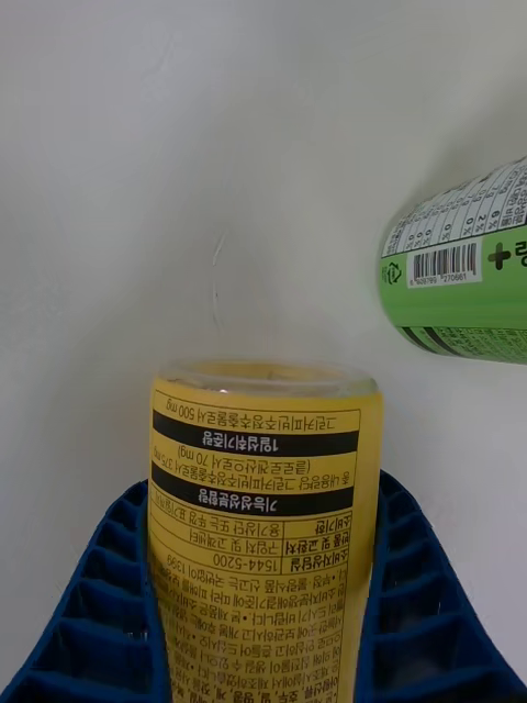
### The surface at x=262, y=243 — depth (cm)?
15.6cm

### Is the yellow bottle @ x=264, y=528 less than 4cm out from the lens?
no

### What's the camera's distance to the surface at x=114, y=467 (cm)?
14.7cm

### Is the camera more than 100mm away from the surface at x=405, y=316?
yes

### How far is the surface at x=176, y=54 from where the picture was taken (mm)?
143mm

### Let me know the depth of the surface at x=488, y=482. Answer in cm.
19.4cm

